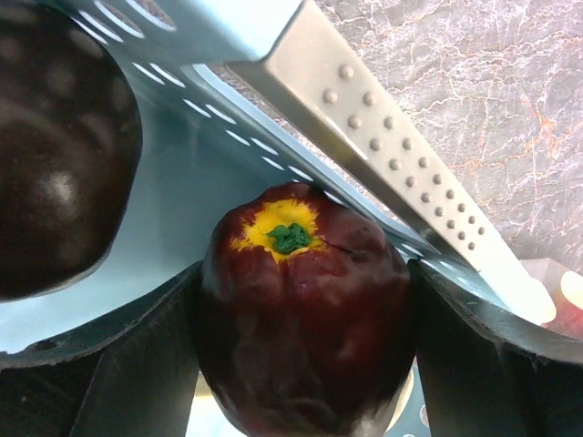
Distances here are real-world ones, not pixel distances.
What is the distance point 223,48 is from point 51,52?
37mm

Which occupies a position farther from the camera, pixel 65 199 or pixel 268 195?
pixel 268 195

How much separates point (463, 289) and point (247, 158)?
8.1 centimetres

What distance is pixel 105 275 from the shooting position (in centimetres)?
13.2

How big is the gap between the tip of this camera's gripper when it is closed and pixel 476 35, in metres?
0.138

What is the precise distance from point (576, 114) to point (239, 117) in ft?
0.883

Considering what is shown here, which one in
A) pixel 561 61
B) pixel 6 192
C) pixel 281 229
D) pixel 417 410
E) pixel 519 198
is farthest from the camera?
pixel 417 410

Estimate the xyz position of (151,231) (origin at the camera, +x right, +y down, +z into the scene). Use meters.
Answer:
(-0.047, 0.004, 0.134)

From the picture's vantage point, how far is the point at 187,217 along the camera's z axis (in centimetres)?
13.9

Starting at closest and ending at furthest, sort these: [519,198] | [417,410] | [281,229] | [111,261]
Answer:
[281,229] → [111,261] → [519,198] → [417,410]

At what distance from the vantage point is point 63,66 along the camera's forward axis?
6.9cm

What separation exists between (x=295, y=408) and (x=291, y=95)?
79mm

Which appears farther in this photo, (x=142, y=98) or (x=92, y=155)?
(x=142, y=98)

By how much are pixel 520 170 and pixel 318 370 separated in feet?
0.713

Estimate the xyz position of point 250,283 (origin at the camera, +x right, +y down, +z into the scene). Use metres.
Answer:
(-0.010, 0.016, 0.099)

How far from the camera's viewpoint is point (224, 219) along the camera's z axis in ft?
0.380

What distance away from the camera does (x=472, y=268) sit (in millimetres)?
98

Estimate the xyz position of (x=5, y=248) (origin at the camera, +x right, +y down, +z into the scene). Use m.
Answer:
(-0.048, 0.005, 0.068)

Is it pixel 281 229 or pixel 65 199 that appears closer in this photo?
pixel 65 199

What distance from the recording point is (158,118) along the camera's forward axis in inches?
4.83

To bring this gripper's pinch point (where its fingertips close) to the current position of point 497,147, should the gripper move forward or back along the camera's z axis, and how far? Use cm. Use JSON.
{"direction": "forward", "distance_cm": 7.5}

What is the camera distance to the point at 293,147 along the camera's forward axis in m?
0.099

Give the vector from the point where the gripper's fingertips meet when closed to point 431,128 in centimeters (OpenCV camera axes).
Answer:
(6.2, -6.3, 4.0)

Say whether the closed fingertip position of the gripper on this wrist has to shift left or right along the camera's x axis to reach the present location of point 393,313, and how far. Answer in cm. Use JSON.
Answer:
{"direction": "right", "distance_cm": 2.1}

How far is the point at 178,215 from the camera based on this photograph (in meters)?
0.138

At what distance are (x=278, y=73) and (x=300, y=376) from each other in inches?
2.91

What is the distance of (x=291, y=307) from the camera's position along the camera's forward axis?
0.317 ft
